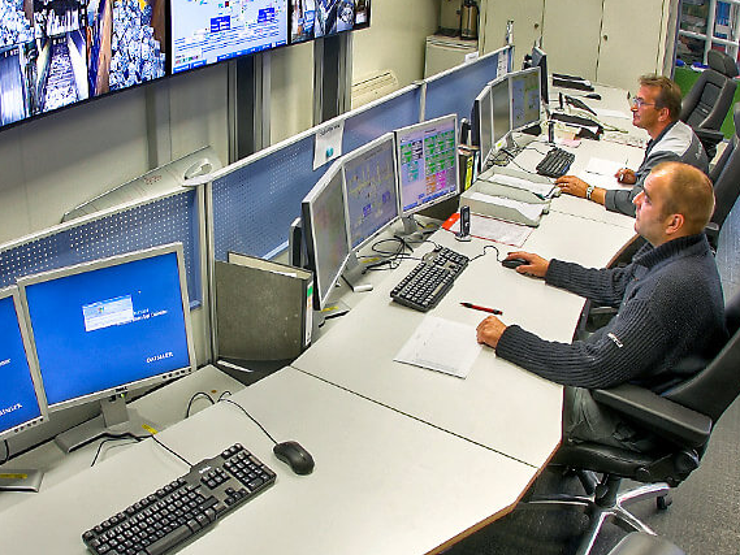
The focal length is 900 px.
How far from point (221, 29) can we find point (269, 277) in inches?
90.8

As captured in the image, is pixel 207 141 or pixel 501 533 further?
pixel 207 141

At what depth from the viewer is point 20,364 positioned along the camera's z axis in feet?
6.84

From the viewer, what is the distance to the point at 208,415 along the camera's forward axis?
245 cm

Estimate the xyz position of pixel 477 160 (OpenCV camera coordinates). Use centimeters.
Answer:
(54, -60, 472)

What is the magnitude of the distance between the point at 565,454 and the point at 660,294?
576mm

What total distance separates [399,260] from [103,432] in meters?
1.60

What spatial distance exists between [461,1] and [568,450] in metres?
6.38

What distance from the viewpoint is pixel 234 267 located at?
2.69m

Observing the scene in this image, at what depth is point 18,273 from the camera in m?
2.21

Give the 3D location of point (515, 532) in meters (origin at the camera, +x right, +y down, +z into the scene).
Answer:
(0.51, 0.92, 3.23)

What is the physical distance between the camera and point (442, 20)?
8560mm

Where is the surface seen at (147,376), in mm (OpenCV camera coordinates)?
(-605, 268, 2374)

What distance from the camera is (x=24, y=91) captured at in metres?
3.36

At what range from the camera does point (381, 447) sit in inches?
93.5

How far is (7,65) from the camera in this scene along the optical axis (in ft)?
10.7

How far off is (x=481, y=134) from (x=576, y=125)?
4.52 feet

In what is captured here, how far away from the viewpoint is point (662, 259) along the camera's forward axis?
9.98 feet

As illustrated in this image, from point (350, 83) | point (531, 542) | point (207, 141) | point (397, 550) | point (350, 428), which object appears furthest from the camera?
point (350, 83)

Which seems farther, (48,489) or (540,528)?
(540,528)

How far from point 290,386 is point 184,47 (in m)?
2.30

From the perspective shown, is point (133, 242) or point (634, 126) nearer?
point (133, 242)

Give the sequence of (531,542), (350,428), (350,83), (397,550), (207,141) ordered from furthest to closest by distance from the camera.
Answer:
(350,83) → (207,141) → (531,542) → (350,428) → (397,550)
